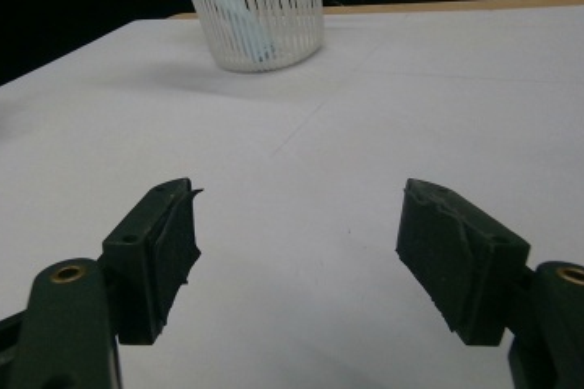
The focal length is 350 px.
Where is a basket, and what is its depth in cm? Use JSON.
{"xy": [263, 31], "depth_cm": 32.1}
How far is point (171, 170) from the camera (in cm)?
25.1
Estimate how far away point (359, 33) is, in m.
0.376
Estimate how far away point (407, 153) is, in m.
0.213
